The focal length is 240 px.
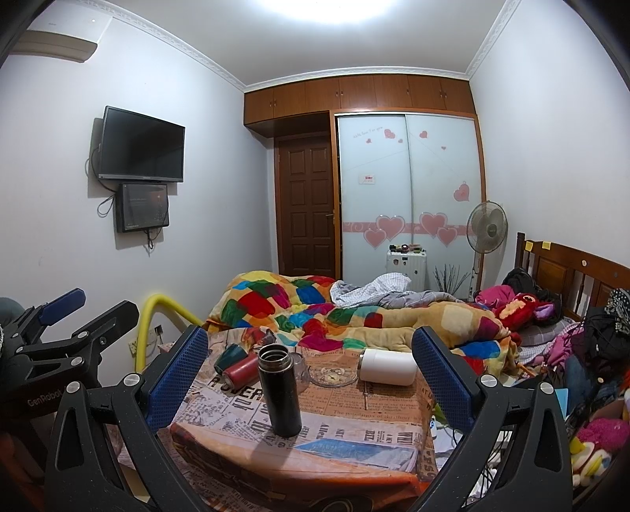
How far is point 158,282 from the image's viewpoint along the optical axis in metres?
1.450

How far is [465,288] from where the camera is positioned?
2.019 metres

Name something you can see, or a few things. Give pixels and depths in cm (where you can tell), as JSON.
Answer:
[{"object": "black flask", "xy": [280, 389], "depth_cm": 36.6}, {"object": "red flask", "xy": [241, 370], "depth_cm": 55.4}, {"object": "headboard", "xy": [571, 272]}, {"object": "newspaper-covered table", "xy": [354, 429], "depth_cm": 40.3}, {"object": "glass ashtray", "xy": [333, 376]}, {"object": "dark green cup", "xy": [230, 355], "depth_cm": 60.2}]

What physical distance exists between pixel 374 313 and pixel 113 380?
155.5cm

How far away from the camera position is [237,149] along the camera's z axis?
238.0 centimetres

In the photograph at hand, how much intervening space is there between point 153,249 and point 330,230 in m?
2.149

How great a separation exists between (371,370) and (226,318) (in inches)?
30.31

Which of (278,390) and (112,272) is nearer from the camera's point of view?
(278,390)

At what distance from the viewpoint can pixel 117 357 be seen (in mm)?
1062

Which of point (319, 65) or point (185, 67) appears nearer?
point (185, 67)

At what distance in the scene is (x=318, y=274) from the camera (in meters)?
3.225

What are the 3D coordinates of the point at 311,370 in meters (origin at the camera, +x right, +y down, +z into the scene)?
(0.012, 0.297, 0.611)

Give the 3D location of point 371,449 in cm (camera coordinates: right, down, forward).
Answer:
(12.2, 35.7, 34.5)

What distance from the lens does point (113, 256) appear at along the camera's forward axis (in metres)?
1.088

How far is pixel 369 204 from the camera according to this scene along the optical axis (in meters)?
2.302

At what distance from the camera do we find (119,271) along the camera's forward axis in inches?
44.45

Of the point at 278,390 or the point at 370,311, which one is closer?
the point at 278,390

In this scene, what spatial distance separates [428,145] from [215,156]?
2052 mm
